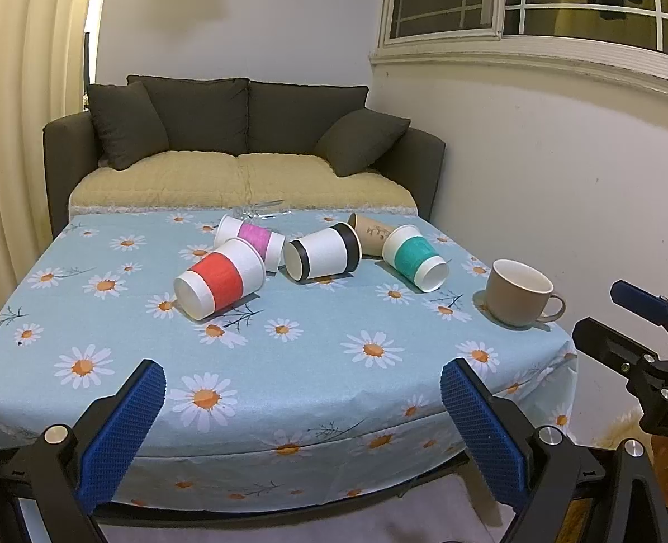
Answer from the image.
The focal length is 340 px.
The plain brown cup at x=371, y=235 is more remote from the camera than the red-sleeved cup at x=220, y=284 by 19.3 cm.
Of the teal-sleeved cup at x=414, y=256 and point x=456, y=85, the one sitting further away is point x=456, y=85.
Seen from the camera, the ceramic mug at x=519, y=293 lies at a depth of 41.6 cm.
In this image, the depth of the black-banded cup at x=323, y=251 is roughly 46.5 cm.
